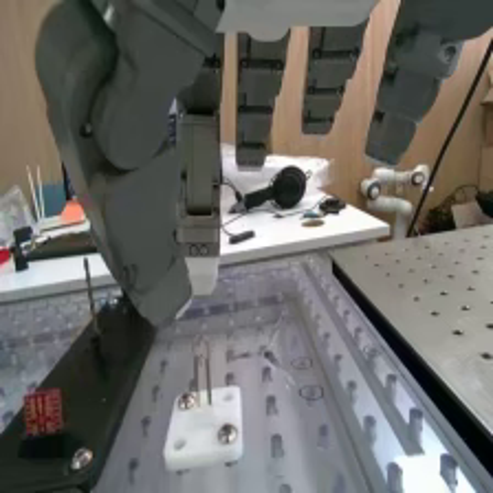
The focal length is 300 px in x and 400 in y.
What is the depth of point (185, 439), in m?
0.154
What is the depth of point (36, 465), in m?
0.152
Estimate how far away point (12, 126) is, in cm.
256.2
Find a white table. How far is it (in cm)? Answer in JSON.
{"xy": [302, 234], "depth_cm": 71.2}
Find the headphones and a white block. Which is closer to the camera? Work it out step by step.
Headphones: pixel (289, 188), depth ≈ 94.9 cm
White block: pixel (203, 441), depth ≈ 15.2 cm
Compare the depths: 15.2 < 94.9
Answer: white block
